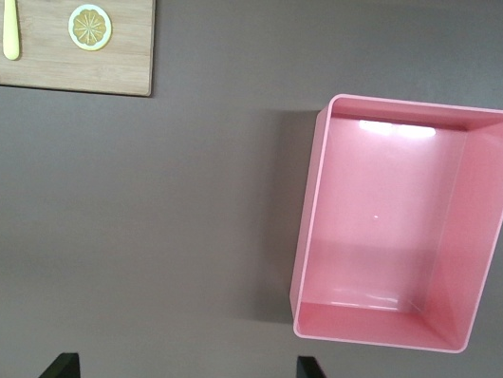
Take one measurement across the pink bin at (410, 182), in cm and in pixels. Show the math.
Actual span ≈ 32.3 cm
Opposite edges: (391, 345), (417, 102)
Span in pixels = √((417 − 391)² + (345 − 102)²) = 244 px
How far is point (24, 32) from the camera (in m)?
0.509
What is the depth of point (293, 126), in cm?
53.9
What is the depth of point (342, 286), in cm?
58.9
